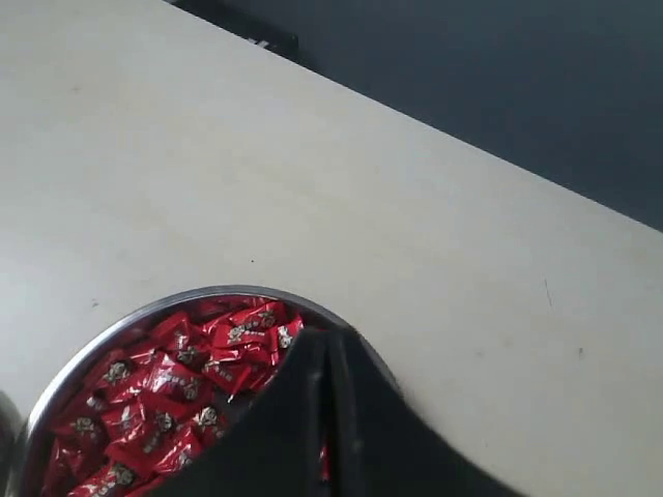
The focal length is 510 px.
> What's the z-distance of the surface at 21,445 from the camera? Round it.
30 centimetres
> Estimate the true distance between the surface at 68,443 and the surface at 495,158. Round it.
46 centimetres
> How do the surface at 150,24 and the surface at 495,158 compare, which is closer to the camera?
The surface at 495,158
